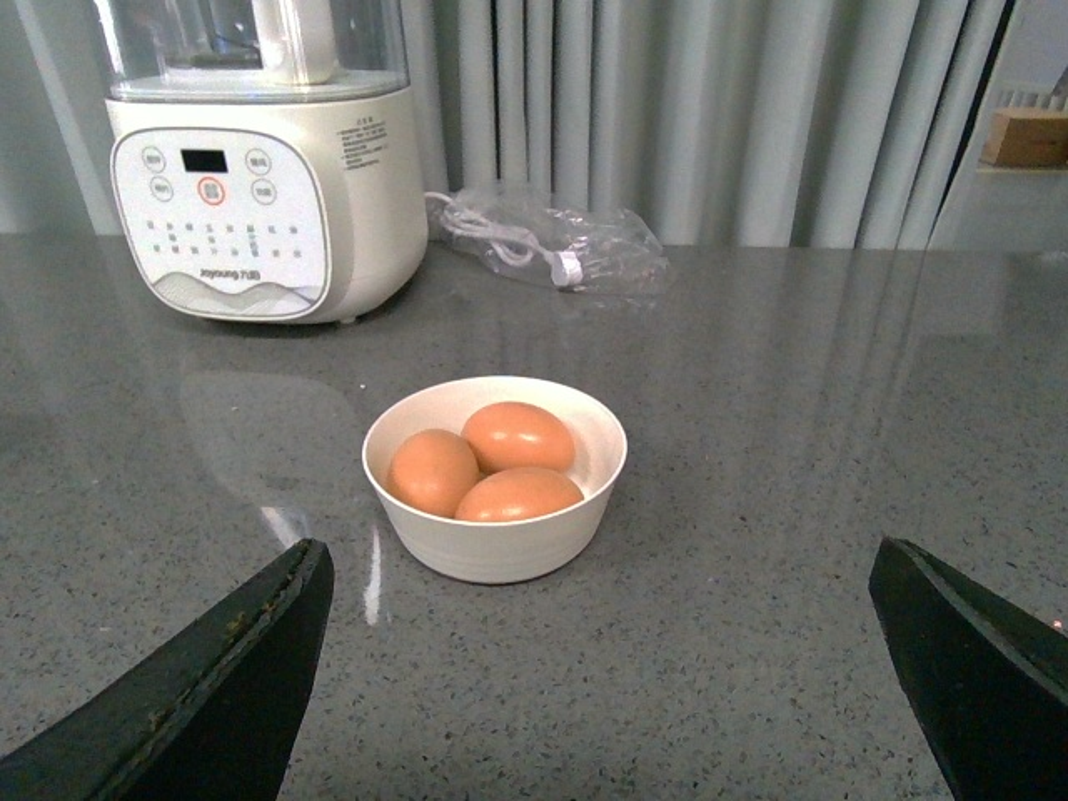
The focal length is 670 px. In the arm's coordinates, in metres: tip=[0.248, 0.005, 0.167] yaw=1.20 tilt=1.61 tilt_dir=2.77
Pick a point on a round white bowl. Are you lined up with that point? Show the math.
Round white bowl: pixel (496, 523)
Spot straight below the gripper: below the picture
Offset right in the picture ≈ -0.024 m
Offset up in the picture ≈ 0.127 m
Picture right, in the arm's axes = (cos(yaw), sin(yaw)) = (cos(1.20), sin(1.20)) = (0.362, 0.932)
Picture up, in the arm's axes = (-sin(yaw), cos(yaw)) = (-0.932, 0.362)
Move = offset right * picture right + offset up * picture up = -0.024 * (0.362, 0.932) + 0.127 * (-0.932, 0.362) = (-0.127, 0.024) m
Goal = tip + move = (0.248, 0.005) + (-0.127, 0.024) = (0.121, 0.029) m
Distance to move = sqrt((-0.127)^2 + 0.024^2) = 0.129 m
Lined up (within 0.02 m)? 0.129 >= 0.02, so no
